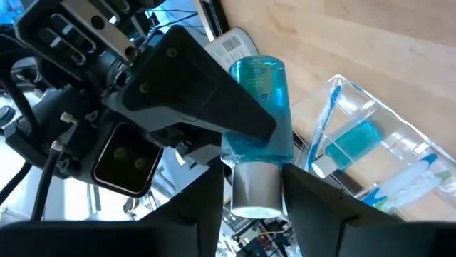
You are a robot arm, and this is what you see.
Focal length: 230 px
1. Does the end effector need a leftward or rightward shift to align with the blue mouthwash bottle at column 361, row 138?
right
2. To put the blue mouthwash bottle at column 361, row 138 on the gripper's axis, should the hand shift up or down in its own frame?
down
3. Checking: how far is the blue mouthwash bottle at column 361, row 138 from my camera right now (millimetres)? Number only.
284
